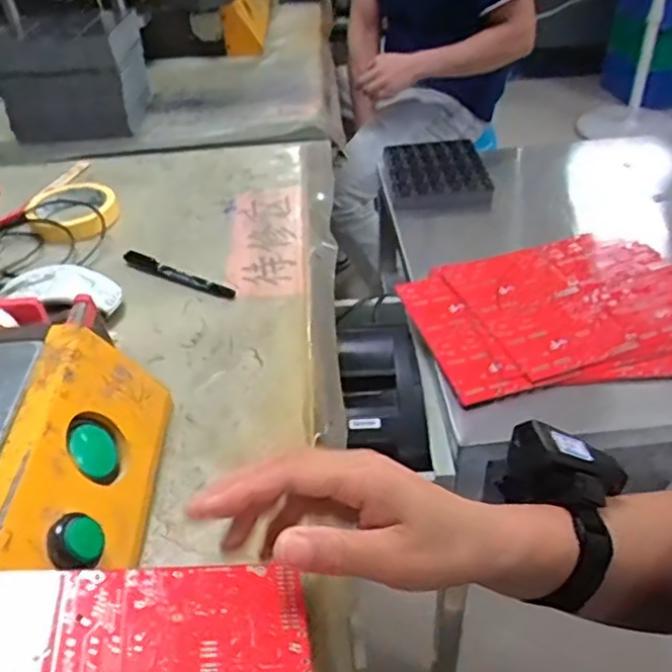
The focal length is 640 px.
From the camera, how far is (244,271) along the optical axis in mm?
616

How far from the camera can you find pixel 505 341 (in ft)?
2.23

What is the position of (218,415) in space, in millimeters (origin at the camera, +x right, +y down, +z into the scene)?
(-88, 59, 477)

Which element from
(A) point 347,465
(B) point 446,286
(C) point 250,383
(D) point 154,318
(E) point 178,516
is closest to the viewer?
(A) point 347,465

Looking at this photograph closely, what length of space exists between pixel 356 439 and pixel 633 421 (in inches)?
10.13

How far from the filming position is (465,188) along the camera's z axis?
89.0 cm

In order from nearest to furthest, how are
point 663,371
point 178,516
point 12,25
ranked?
point 178,516, point 663,371, point 12,25

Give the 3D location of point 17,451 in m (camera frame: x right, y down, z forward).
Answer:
(-0.178, 0.065, 0.359)

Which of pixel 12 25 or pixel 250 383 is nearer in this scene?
pixel 250 383

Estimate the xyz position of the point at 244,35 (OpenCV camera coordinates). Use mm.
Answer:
(-157, -515, 1098)

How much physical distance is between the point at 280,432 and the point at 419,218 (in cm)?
54.9

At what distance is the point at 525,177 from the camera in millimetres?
1067

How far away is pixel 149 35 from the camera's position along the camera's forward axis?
3.575 feet

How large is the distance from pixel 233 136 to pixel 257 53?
0.35 m

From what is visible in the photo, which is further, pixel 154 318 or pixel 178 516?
pixel 154 318

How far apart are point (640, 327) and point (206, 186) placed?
1.687ft

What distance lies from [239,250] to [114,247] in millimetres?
139

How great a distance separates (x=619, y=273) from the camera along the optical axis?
2.405 feet

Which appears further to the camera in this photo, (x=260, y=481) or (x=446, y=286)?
(x=446, y=286)

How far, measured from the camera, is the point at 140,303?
1.930ft

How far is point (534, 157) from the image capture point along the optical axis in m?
1.00

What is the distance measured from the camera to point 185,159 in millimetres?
817

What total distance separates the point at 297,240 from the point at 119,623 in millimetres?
441
